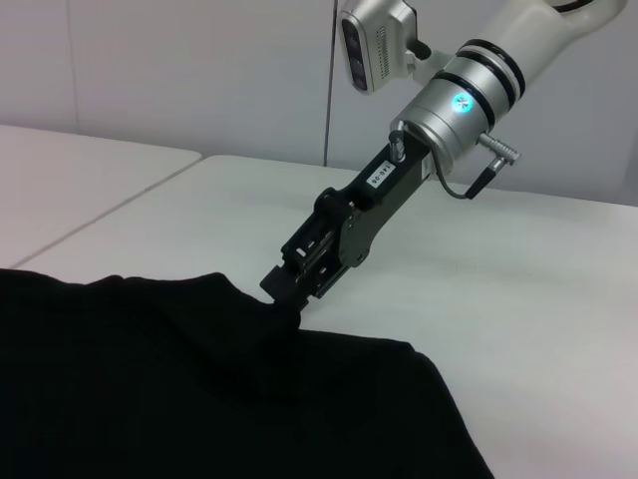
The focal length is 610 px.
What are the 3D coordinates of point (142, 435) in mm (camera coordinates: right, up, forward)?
(-89, -101, 321)

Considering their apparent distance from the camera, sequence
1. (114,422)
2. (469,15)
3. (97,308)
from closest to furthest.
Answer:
(114,422) → (97,308) → (469,15)

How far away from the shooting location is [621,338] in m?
0.444

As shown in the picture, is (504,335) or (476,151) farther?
(476,151)

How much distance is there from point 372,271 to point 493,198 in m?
0.271

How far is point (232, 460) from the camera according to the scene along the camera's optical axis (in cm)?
30.9

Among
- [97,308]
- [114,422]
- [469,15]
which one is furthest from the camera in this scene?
[469,15]

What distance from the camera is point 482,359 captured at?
410 mm

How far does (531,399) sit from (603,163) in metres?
0.466

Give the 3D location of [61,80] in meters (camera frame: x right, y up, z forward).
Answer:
(-0.354, 0.230, 0.866)

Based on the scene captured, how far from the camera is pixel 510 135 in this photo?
0.752m

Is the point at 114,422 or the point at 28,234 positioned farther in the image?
the point at 28,234

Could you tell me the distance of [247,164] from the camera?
79.8 cm

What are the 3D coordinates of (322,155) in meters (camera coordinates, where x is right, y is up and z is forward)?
(0.014, 0.119, 0.821)

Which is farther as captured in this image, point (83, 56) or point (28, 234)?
point (83, 56)

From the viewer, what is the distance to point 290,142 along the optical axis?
0.825 meters

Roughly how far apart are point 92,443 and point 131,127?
2.081ft

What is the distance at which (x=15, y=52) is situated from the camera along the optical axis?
2.837 feet

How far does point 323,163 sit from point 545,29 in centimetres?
43.0

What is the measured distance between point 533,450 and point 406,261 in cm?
24.0

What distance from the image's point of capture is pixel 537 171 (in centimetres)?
76.1

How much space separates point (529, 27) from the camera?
1.376 ft

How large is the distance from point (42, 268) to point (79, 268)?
2.8cm
